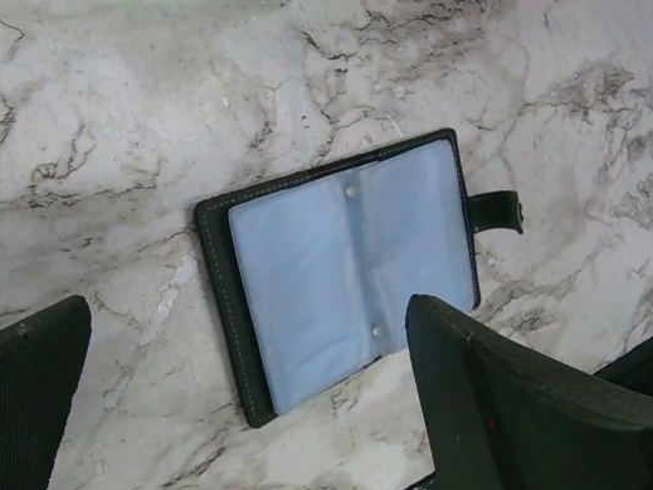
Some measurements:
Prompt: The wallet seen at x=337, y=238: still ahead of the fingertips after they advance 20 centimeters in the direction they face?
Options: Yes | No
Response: No

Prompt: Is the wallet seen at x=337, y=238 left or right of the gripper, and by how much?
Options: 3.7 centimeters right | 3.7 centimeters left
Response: 3.7 centimeters right

